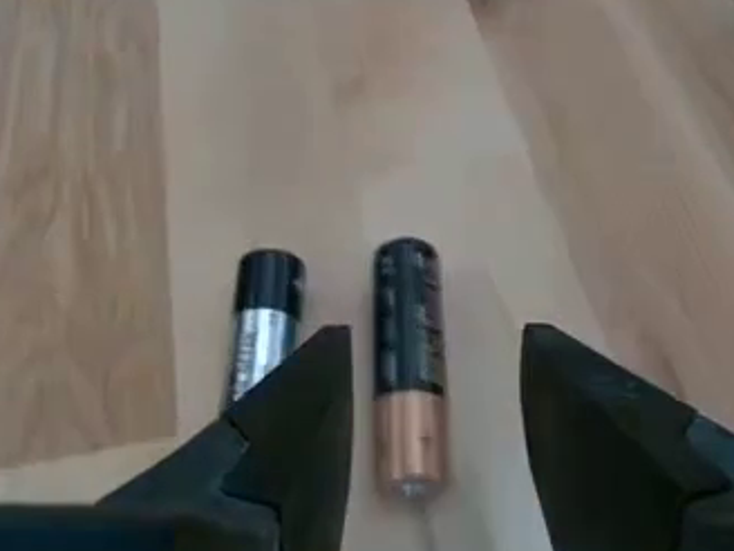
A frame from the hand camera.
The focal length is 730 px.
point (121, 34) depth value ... 202 mm
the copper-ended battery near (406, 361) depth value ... 138 mm
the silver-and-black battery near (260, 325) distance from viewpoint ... 139 mm
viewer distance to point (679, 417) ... 76 mm
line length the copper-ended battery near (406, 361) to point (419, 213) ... 43 mm
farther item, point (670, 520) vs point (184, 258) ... point (184, 258)
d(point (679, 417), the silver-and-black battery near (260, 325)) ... 82 mm
